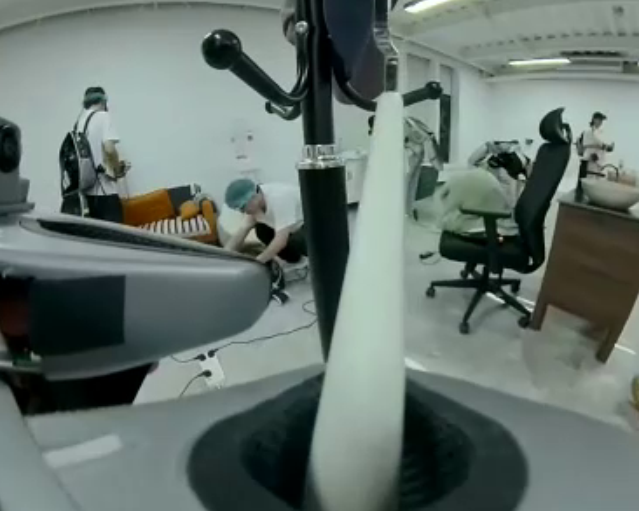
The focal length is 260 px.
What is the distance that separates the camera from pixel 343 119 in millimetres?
3639

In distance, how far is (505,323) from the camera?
1.337 m

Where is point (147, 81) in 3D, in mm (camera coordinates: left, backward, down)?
(2000, -2403, -1879)

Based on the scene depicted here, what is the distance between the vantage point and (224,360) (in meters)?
1.393

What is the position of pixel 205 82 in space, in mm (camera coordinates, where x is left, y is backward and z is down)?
(1407, -2674, -1977)

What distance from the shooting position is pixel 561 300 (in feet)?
3.318

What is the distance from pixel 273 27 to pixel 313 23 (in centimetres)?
376.6

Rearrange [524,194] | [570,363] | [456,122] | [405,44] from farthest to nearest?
[456,122] > [405,44] > [524,194] > [570,363]

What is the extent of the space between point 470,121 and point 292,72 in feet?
13.348

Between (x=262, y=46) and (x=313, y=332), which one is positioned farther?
(x=262, y=46)

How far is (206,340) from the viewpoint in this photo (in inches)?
3.30

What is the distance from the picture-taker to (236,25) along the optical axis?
255.3 cm

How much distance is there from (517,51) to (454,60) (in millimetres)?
1367

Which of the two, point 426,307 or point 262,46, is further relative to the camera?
point 262,46

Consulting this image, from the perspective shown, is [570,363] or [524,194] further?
[524,194]

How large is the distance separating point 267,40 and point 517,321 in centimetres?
396.2

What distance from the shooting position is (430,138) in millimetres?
2706

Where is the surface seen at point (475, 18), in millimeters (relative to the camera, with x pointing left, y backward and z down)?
(-2022, -2383, -3274)

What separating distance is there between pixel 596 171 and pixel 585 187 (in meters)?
0.282

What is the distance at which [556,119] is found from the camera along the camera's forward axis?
0.862 m

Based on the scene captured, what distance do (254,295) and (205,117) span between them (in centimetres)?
343.4

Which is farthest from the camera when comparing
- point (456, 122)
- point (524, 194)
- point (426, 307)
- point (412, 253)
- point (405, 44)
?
point (456, 122)

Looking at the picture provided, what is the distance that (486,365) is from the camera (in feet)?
3.640
